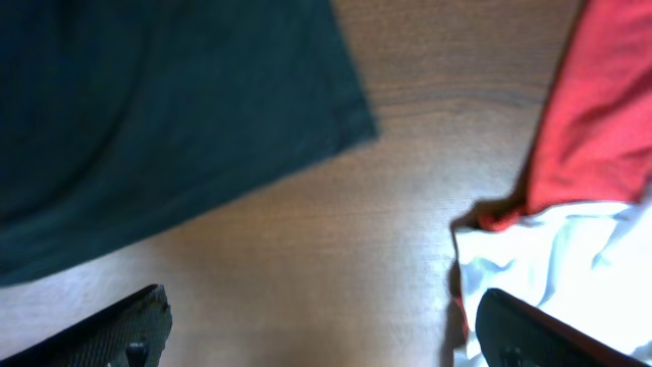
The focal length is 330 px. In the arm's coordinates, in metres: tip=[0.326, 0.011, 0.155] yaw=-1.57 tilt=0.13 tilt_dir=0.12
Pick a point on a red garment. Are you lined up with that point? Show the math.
Red garment: at (592, 158)
Spot straight below the gripper: (327, 163)
Gap right in the picture ~ 0.186 m
Gap up in the picture ~ 0.010 m
Picture right, in the arm's axes = (cos(yaw), sin(yaw)) = (cos(-1.57), sin(-1.57)) = (0.001, -1.000)
Picture up, in the arm's axes = (-sin(yaw), cos(yaw)) = (1.000, 0.001)
Move = gap right * picture right + gap up * picture up = 0.186 * (0.001, -1.000) + 0.010 * (1.000, 0.001) = (0.010, -0.186) m
Goal = tip + move = (0.326, 0.011) + (0.010, -0.186) = (0.336, -0.175) m
Distance to move = sqrt(0.010**2 + (-0.186)**2) = 0.186 m
Lined up (within 0.02 m)? 0.186 >= 0.02, so no
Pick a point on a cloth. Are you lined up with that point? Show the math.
Cloth: at (177, 98)
Spot straight below the gripper: (327, 163)
Gap right in the picture ~ -0.109 m
Gap up in the picture ~ 0.048 m
Picture right, in the arm's axes = (cos(yaw), sin(yaw)) = (cos(-1.57), sin(-1.57)) = (0.001, -1.000)
Picture up, in the arm's axes = (-sin(yaw), cos(yaw)) = (1.000, 0.001)
Move = gap right * picture right + gap up * picture up = -0.109 * (0.001, -1.000) + 0.048 * (1.000, 0.001) = (0.048, 0.109) m
Goal = tip + move = (0.326, 0.011) + (0.048, 0.109) = (0.374, 0.120) m
Distance to move = sqrt(0.048**2 + 0.109**2) = 0.119 m
Lined up (within 0.02 m)? 0.119 >= 0.02, so no
